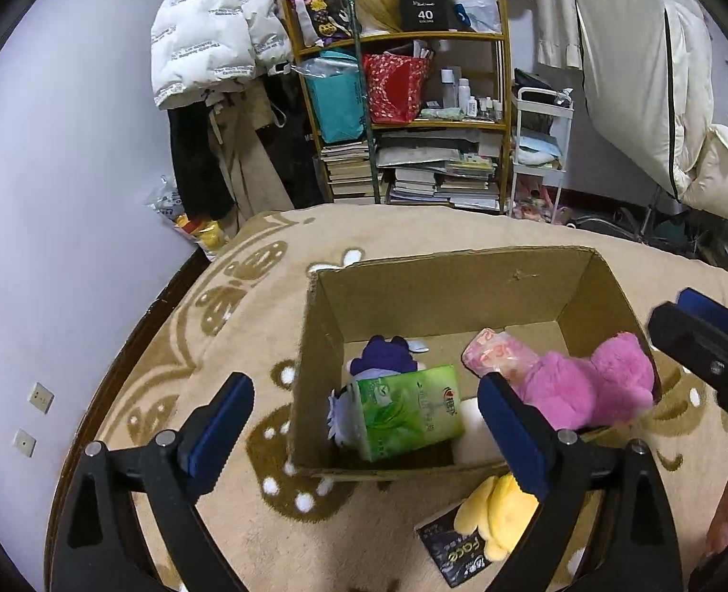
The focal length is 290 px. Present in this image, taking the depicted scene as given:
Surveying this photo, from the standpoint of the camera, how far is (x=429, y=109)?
2.810 feet

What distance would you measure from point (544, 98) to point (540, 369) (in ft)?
3.038

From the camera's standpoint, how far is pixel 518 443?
71 mm

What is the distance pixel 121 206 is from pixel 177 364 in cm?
87.0

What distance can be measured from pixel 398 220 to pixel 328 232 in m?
0.112

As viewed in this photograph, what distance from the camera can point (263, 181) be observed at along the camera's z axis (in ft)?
3.253

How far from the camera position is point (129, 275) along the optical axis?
85.4 centimetres

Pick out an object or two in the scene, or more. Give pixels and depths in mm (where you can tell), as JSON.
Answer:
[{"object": "pink plush toy", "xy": [594, 388], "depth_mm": 120}, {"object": "pink patterned packet", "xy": [494, 355], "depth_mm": 240}, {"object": "open cardboard box", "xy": [447, 278], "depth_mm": 226}, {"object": "purple plush", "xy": [382, 357], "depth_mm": 242}, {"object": "white puffer jacket", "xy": [208, 35]}, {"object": "green tissue pack", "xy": [409, 419], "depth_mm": 180}]

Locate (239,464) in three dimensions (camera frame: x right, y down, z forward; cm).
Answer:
(-11.7, 15.8, 22.6)

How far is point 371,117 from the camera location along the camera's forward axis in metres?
0.853

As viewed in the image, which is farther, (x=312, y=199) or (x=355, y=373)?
(x=312, y=199)

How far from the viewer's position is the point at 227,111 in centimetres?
75.7

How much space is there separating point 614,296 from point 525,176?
1.097 metres

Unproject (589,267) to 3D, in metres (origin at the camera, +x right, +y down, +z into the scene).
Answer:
(0.200, -0.025, 0.204)

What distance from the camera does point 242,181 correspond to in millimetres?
975

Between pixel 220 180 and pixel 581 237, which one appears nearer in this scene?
pixel 581 237

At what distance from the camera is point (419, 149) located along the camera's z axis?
37.83 inches

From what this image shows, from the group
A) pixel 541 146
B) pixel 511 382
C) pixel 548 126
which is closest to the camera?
pixel 511 382
